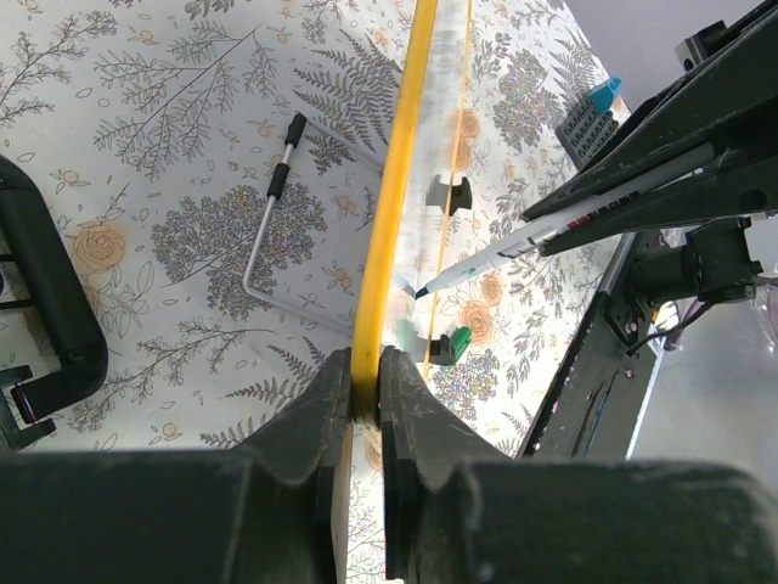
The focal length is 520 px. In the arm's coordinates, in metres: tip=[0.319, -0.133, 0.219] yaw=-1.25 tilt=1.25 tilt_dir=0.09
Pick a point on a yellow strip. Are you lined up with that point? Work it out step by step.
Yellow strip: pixel (368, 325)
Where the gripper would land if lowered straight down: (183, 414)
Offset right in the picture ≈ -0.017 m, after correcting for the viewing angle (in raw pixels, the point is right of the landing spot)
Offset up in the picture ≈ 0.003 m
Picture right, in the arm's axes = (cos(yaw), sin(yaw)) = (cos(-1.25), sin(-1.25)) = (0.315, -0.949)
Picture up, in the arm's axes = (-sin(yaw), cos(yaw)) = (0.949, 0.315)
Move = offset right × picture right + offset up × picture up = -0.017 × (0.315, -0.949) + 0.003 × (0.949, 0.315) = (-0.003, 0.017) m
Goal = tip + move = (0.319, -0.133) + (-0.003, 0.017) = (0.316, -0.116) m
Distance to move = √((-0.003)² + 0.017²) = 0.017 m
Lined up (within 0.02 m)? 0.017 < 0.02, so yes
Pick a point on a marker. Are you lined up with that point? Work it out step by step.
Marker: pixel (508, 248)
Where the gripper would land if lowered straight down: (183, 414)
Offset right in the picture ≈ 0.071 m
Offset up in the picture ≈ 0.055 m
Picture right, in the arm's axes = (cos(yaw), sin(yaw)) = (cos(-1.25), sin(-1.25)) = (0.315, -0.949)
Picture up, in the arm's axes = (-sin(yaw), cos(yaw)) = (0.949, 0.315)
Move = offset right × picture right + offset up × picture up = 0.071 × (0.315, -0.949) + 0.055 × (0.949, 0.315) = (0.075, -0.050) m
Goal = tip + move = (0.319, -0.133) + (0.075, -0.050) = (0.394, -0.183) m
Distance to move = √(0.075² + (-0.050)²) = 0.090 m
Lined up (within 0.02 m)? 0.090 ≥ 0.02, so no
